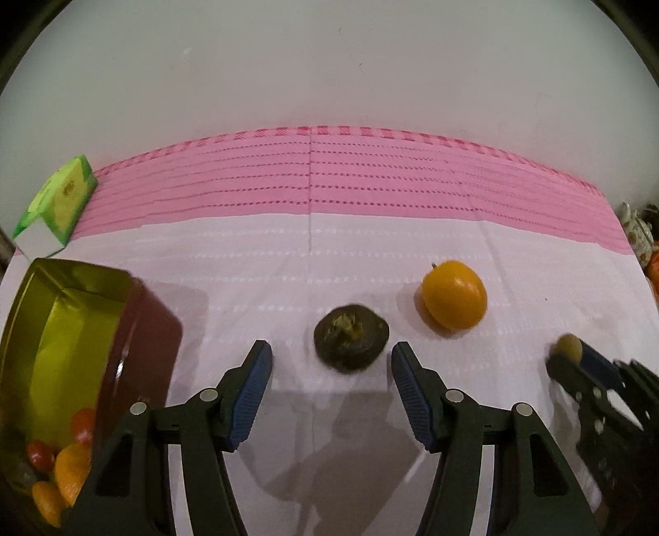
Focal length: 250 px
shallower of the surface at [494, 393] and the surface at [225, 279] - The surface at [494, 393].
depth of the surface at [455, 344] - 13.1 centimetres.
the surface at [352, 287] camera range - 15.1 centimetres.
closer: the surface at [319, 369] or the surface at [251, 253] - The surface at [319, 369].
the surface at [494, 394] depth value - 11.3 centimetres.
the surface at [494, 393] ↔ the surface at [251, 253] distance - 17.7 centimetres.
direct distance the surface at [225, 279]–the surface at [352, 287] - 8.0 centimetres.
